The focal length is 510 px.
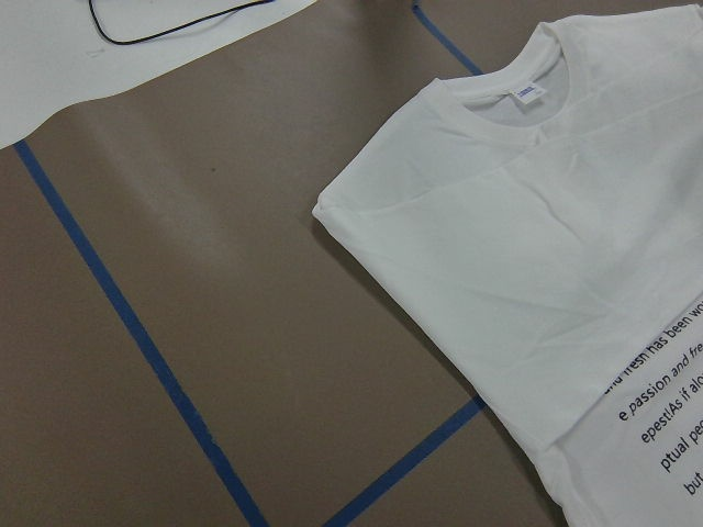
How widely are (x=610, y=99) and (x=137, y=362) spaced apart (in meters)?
0.50

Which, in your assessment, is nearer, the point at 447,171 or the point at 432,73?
the point at 447,171

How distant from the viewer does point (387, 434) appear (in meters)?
0.36

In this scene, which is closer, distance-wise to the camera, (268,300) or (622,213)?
(268,300)

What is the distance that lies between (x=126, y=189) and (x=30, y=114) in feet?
0.82

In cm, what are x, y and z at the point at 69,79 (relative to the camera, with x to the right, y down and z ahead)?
(-33.0, -21.8, 59.5)

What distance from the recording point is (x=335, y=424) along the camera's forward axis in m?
0.36

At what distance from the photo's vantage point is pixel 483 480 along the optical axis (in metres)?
0.36

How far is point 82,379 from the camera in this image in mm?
362

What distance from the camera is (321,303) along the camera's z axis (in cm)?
40.1

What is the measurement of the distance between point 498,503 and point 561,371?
110 millimetres

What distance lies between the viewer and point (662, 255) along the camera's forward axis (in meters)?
0.44

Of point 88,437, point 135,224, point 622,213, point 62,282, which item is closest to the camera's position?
point 88,437

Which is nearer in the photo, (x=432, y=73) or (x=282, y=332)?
(x=282, y=332)

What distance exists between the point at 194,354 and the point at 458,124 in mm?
313

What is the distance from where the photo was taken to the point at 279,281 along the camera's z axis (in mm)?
405

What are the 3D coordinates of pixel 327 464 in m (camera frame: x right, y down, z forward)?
(-0.017, 0.137, 0.353)

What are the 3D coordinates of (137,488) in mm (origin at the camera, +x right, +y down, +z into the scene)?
(-141, 146, 337)

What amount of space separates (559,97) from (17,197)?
1.651 ft

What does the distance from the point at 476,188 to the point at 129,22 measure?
0.49 m

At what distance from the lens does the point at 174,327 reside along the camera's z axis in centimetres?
38.2

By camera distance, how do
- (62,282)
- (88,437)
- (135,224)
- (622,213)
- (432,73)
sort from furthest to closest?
(432,73), (622,213), (135,224), (62,282), (88,437)

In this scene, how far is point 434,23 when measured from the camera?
539mm
